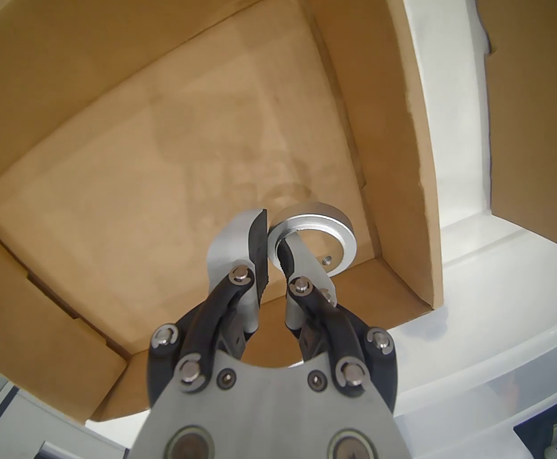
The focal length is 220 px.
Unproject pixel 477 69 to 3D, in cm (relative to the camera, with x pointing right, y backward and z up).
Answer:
(14.1, -14.0, 11.3)

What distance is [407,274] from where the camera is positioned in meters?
0.158

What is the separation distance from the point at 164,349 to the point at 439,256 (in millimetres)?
143

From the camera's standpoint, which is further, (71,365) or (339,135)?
(71,365)

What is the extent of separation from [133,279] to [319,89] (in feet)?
0.691

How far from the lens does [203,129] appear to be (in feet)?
0.455

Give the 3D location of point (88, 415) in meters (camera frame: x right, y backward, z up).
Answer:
(-0.174, -0.171, -0.172)

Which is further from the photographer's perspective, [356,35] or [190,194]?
[190,194]

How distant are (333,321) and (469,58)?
19.7cm

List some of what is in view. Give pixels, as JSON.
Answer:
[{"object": "metal ring", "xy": [332, 218]}]

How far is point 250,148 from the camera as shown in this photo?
14.7cm

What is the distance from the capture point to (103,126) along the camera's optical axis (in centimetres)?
13.1

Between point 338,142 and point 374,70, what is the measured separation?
58 millimetres

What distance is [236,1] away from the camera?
0.345 ft

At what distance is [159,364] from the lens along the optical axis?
62mm

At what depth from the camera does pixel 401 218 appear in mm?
134

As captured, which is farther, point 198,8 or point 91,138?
point 91,138

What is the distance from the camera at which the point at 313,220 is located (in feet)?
0.373
